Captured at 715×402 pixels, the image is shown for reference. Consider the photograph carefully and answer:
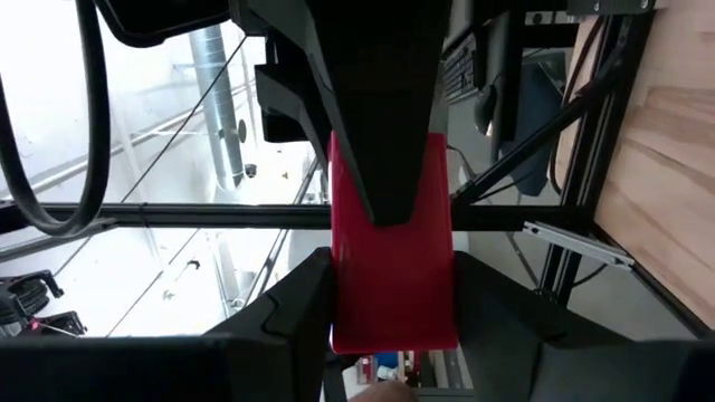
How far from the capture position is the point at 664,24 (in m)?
0.448

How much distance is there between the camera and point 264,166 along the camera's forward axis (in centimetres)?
467.3

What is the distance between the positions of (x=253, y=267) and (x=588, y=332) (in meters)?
4.276

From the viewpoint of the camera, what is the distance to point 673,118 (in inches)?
17.08

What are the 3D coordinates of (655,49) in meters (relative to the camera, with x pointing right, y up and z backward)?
(0.380, 0.196, -0.463)

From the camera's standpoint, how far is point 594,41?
57.7 cm

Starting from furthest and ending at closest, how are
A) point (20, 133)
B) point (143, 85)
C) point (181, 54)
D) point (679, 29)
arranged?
point (181, 54)
point (143, 85)
point (20, 133)
point (679, 29)

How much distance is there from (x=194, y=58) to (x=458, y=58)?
10.652ft

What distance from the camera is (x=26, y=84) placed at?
2153 mm

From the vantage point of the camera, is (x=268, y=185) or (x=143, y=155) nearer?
(x=143, y=155)

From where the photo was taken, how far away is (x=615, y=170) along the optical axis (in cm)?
54.2

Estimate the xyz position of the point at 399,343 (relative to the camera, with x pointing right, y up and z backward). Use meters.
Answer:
(0.011, -0.038, -0.099)

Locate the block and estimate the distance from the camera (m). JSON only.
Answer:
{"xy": [391, 280], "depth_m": 0.101}

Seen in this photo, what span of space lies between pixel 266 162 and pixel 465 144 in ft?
12.404

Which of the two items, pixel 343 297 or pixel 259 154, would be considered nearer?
pixel 343 297

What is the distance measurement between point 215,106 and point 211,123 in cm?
17.8

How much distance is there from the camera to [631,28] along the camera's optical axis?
476 mm

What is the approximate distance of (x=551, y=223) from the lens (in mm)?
611
